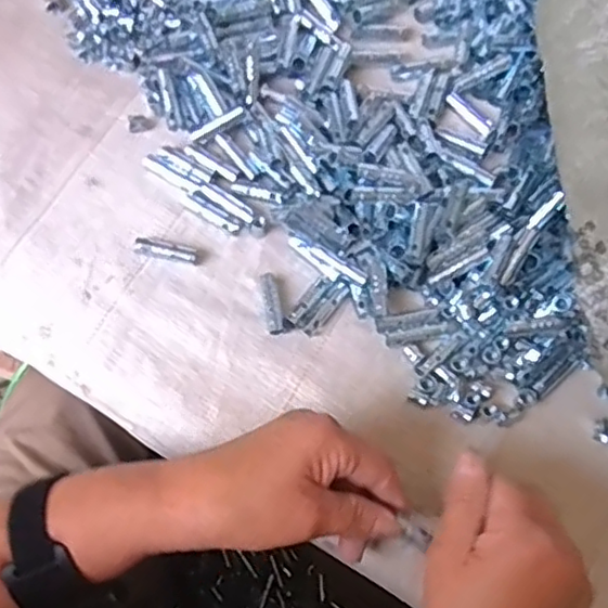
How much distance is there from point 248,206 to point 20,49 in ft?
0.69

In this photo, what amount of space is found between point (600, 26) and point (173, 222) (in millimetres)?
291

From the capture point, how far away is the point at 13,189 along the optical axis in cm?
48.1

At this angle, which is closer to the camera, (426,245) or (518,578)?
(518,578)

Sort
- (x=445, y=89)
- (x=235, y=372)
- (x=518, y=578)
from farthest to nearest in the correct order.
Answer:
(x=445, y=89), (x=235, y=372), (x=518, y=578)

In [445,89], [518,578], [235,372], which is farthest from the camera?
[445,89]

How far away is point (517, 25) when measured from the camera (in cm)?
53.9

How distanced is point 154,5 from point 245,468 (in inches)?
14.48

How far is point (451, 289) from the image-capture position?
1.558 ft

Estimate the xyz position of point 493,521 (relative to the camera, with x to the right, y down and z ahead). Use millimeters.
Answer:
(96, 112, 348)

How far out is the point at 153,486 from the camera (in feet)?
1.10

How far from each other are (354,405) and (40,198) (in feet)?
0.84

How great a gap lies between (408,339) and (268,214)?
12.6 cm

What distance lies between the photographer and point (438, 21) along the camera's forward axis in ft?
1.82

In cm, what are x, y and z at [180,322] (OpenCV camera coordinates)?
(-8.2, 1.4, 45.6)

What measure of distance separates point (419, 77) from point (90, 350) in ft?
1.00

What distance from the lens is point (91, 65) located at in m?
0.52

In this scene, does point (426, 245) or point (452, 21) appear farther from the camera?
point (452, 21)

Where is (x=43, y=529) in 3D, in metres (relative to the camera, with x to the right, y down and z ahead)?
(-0.129, 0.112, 0.327)

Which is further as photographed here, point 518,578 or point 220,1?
point 220,1

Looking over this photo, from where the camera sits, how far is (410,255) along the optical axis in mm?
464

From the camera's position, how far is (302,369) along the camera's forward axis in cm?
45.4

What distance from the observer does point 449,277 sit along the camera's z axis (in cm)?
47.1
